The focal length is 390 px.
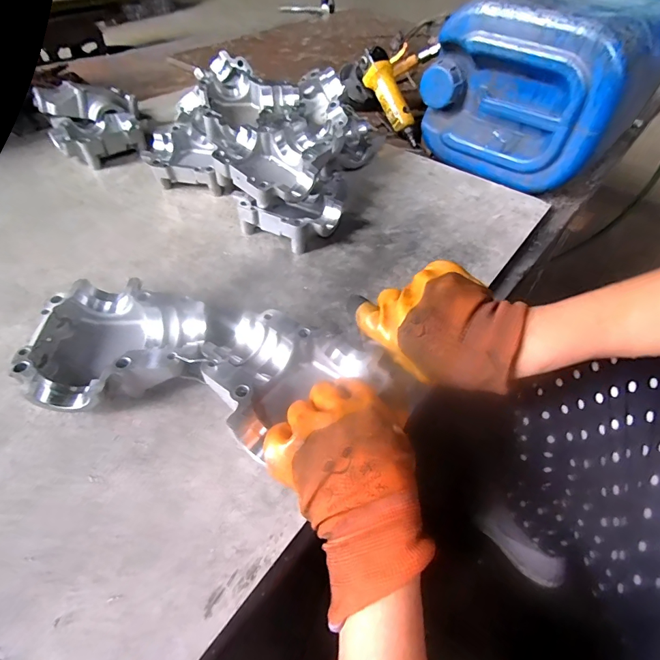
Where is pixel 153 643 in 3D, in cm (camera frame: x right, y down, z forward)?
(-11.1, 19.7, 24.5)

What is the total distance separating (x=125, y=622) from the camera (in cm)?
25.1

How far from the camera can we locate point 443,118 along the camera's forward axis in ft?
2.215

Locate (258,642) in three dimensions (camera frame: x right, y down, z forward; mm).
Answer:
(-104, 455, 569)

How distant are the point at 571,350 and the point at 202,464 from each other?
0.302 metres

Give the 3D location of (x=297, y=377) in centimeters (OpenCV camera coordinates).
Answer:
(-3.1, 4.6, 37.7)

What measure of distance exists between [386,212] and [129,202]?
1.224 feet

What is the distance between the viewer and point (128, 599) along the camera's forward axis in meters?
0.259

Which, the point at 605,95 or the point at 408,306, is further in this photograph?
the point at 605,95

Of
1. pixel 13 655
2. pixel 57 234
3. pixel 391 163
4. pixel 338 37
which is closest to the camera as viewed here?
pixel 13 655

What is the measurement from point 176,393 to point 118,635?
0.177m

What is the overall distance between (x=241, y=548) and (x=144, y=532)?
0.073 meters

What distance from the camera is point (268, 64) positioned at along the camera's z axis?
101.4cm

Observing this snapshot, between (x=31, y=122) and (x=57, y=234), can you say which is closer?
(x=57, y=234)

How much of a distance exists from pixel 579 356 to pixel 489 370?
6.8cm

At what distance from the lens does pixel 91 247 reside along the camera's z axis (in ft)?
1.626

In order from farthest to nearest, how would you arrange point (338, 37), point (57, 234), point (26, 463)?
point (338, 37) > point (57, 234) > point (26, 463)

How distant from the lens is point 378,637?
21.7 cm

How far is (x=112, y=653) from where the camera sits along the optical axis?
9.50 inches

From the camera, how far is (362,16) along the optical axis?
1347 mm

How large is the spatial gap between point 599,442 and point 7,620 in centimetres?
50.0

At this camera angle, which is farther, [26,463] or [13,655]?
[26,463]

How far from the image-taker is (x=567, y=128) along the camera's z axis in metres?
0.558
